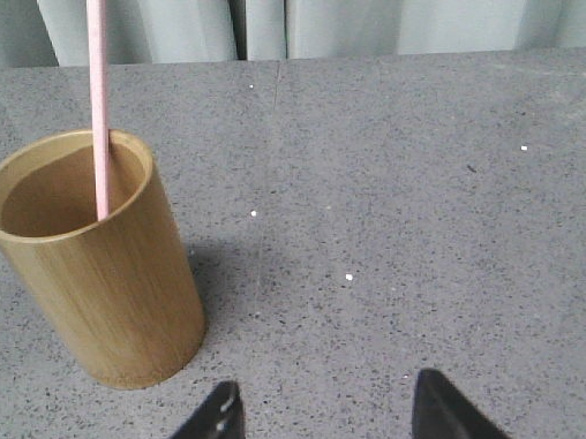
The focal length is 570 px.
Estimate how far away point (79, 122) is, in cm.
52.5
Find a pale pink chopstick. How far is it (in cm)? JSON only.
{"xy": [95, 86], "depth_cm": 28.0}
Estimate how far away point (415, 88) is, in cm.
54.6
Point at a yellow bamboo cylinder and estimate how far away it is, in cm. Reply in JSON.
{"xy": [111, 281], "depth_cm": 26.4}
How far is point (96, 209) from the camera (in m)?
0.322
